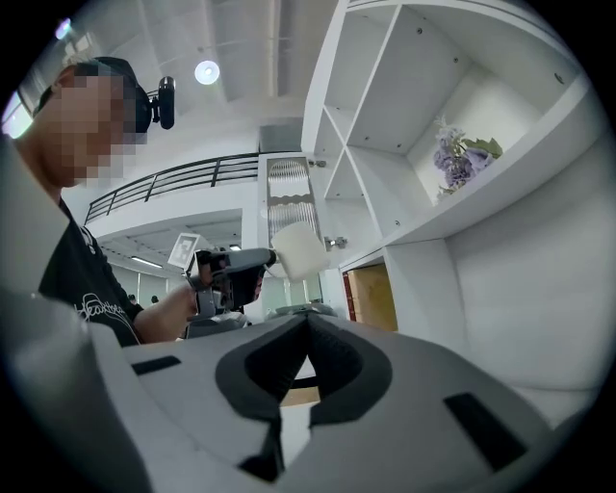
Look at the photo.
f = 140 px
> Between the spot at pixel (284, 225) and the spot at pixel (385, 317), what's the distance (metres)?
0.488 m
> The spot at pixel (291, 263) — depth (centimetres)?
25.3 cm
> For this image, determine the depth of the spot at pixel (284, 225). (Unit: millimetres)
576 mm
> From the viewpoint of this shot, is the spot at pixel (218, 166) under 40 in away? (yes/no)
no
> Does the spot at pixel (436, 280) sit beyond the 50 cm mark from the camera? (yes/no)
no
